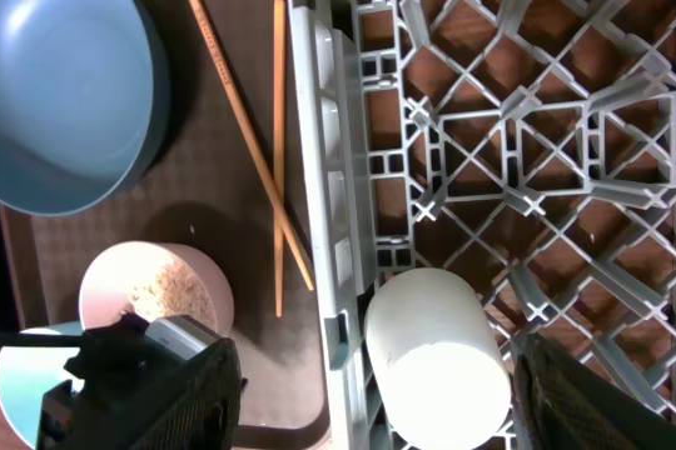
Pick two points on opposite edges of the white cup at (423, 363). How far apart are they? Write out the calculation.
Real size ≈ 5.8 cm
Endpoints: (377, 378), (496, 342)
Apparent size = sqrt((496 - 377)^2 + (378 - 342)^2) = 124 px
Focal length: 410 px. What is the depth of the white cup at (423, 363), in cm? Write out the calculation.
Distance = focal length * real size / apparent size = 410 * 5.8 / 124 = 19.2 cm
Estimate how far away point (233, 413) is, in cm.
9.5
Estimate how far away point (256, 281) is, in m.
0.33
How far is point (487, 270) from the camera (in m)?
0.29
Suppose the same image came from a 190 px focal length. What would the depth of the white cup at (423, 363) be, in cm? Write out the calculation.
Distance = focal length * real size / apparent size = 190 * 5.8 / 124 = 8.9 cm
